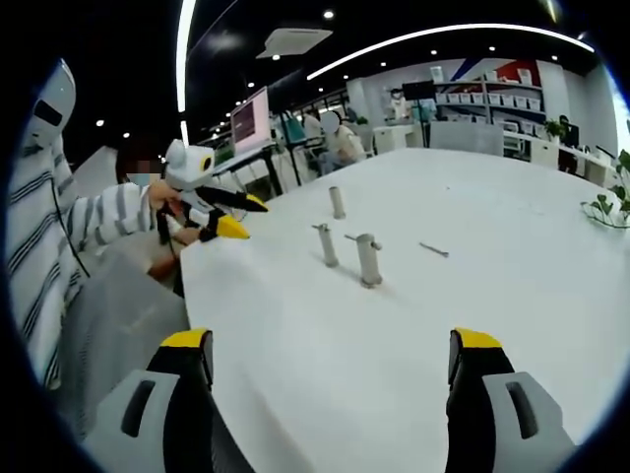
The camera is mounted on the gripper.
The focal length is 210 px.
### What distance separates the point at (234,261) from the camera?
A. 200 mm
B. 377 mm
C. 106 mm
B

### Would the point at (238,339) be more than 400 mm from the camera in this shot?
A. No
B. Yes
A

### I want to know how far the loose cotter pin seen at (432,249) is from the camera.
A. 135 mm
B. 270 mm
B

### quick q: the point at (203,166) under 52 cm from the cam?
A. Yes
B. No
A

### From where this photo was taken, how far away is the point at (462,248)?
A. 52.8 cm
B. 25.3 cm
B

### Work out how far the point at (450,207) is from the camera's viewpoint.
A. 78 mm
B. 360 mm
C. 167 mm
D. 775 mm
B

